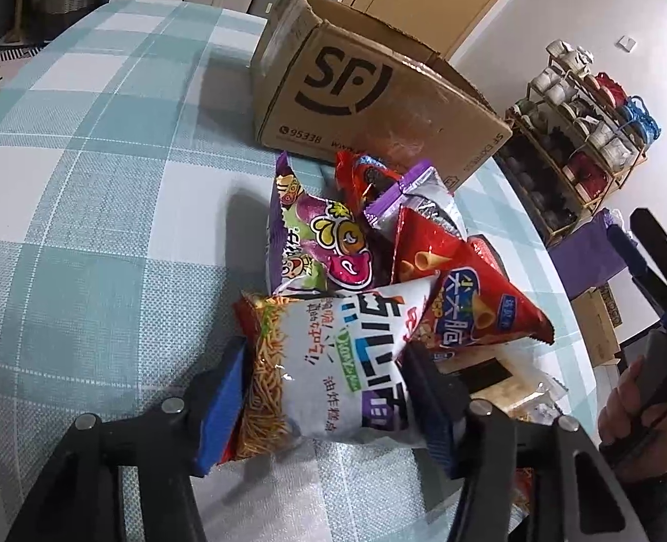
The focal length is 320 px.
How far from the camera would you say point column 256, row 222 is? 8.3 inches
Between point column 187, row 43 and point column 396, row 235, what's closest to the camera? Point column 396, row 235
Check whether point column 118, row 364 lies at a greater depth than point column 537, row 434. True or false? True
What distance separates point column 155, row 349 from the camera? 5.5 inches
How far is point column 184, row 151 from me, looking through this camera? 8.3 inches
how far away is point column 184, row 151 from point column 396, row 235 6.7 inches
